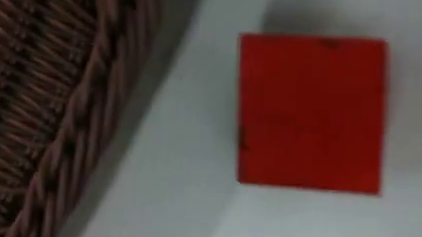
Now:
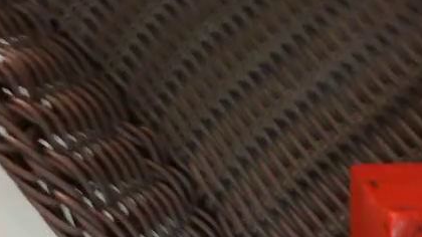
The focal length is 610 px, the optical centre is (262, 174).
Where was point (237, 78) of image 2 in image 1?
out of view
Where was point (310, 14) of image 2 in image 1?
out of view
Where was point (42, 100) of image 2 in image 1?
out of view
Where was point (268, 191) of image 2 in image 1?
out of view
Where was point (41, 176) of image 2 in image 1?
out of view
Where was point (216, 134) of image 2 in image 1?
out of view
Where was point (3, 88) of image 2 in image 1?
out of view
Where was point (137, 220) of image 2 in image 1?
out of view
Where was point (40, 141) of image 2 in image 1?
out of view
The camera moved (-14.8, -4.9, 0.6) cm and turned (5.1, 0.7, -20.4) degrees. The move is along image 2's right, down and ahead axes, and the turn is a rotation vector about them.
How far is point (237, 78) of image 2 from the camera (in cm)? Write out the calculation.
Match in image 1: out of view, so can't triangulate
Estimated depth ≈ 25.2 cm
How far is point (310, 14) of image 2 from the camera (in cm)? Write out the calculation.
Match in image 1: out of view, so can't triangulate
Estimated depth ≈ 24.8 cm
